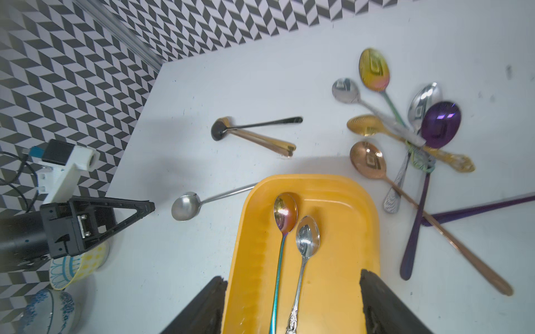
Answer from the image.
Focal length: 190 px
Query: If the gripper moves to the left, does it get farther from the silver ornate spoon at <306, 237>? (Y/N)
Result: Y
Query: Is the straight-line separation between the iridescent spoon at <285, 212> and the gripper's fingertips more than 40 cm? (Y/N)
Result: N
